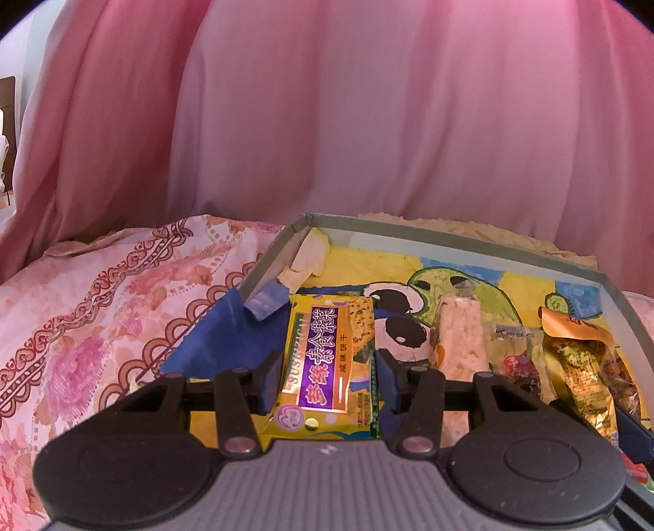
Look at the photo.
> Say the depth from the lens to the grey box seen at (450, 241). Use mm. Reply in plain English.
282 millimetres, roughly.
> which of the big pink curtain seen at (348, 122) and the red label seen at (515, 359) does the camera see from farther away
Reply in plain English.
I'd go with the big pink curtain.
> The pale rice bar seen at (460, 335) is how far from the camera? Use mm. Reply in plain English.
I'd say 164 millimetres.
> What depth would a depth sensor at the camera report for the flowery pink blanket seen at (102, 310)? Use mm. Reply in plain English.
Maybe 243 millimetres.
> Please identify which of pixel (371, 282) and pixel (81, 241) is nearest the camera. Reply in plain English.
Going with pixel (371, 282).
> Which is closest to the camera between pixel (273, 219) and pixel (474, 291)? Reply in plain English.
It looks like pixel (474, 291) is nearer.
